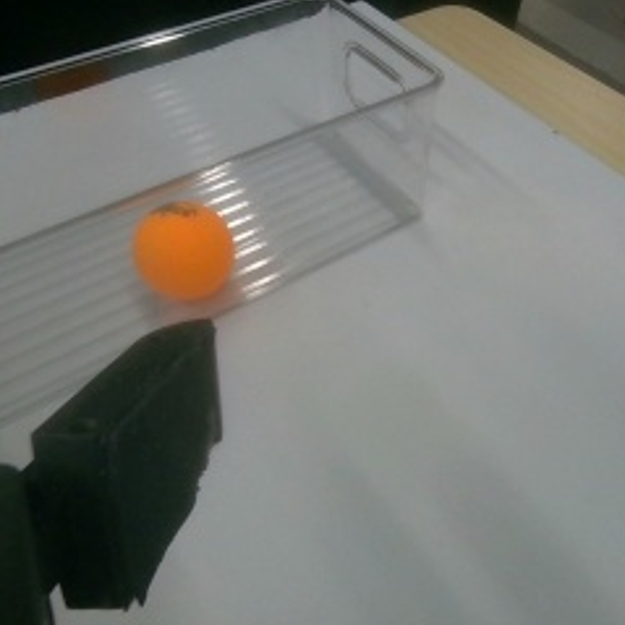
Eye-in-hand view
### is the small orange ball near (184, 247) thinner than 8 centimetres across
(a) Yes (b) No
a

